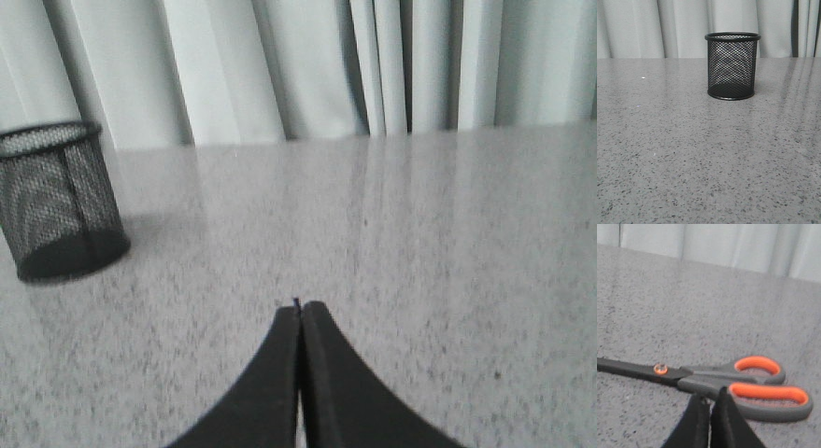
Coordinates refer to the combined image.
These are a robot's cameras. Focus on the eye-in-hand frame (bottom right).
(1) Is the scissors @ [719, 380] beyond where the jaws end up after a 7.7 cm advance along their pointing direction? (yes/no)
Solution: yes
